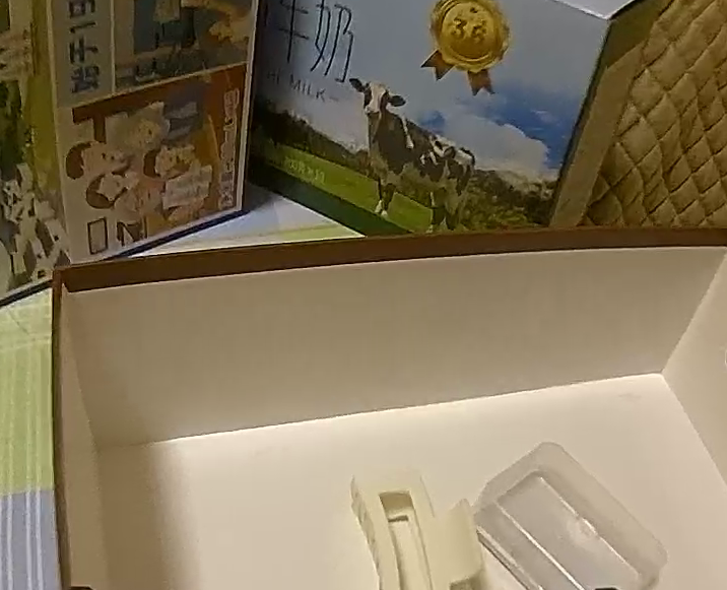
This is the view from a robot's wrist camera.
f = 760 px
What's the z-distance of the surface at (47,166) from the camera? Depth: 39.1 centimetres.
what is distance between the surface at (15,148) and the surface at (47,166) Somewhere around 2.4 centimetres.
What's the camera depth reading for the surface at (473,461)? I'd say 38.8 centimetres.
